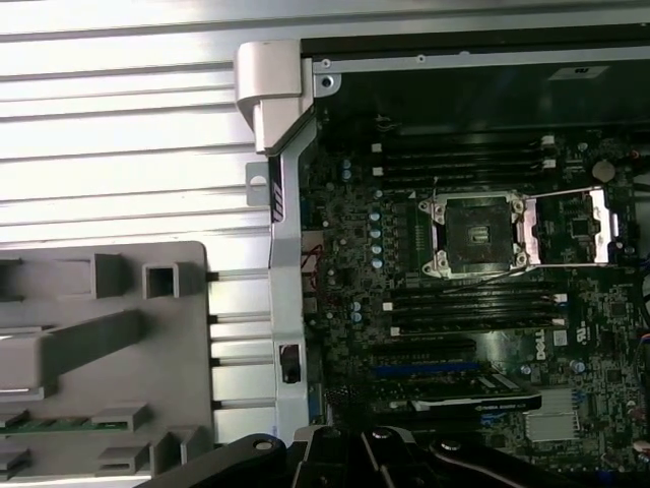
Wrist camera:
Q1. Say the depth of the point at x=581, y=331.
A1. Around 35 cm.

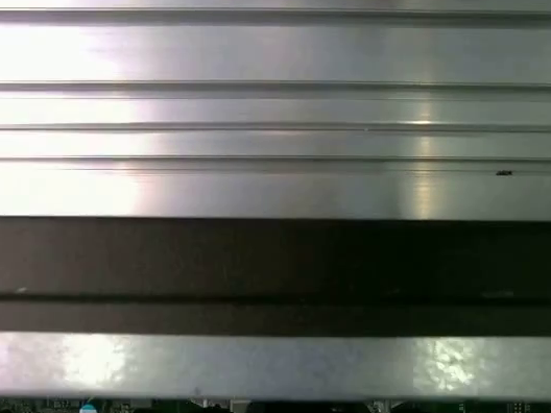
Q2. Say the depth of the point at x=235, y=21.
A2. Around 22 cm.

